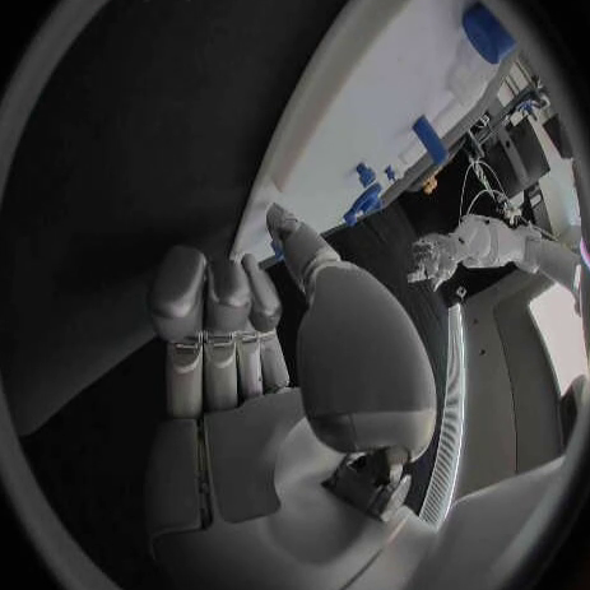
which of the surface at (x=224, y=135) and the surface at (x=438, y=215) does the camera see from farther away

The surface at (x=438, y=215).

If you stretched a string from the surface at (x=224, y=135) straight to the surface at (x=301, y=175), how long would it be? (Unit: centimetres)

4.3 cm.

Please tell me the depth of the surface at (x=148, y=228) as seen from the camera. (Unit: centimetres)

6.8 cm.

